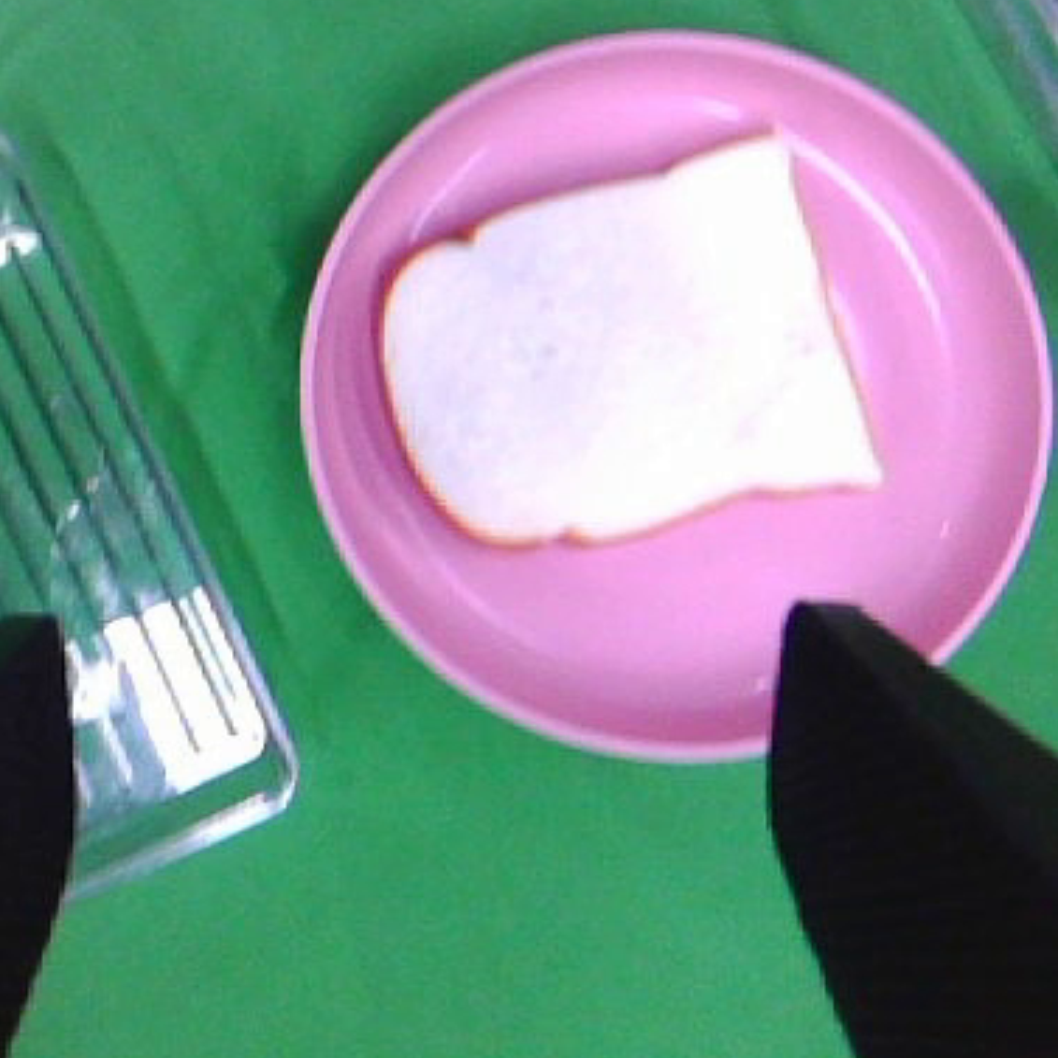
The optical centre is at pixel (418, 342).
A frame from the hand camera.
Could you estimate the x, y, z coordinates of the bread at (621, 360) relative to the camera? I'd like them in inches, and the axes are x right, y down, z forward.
2.3, 0.2, 15.5
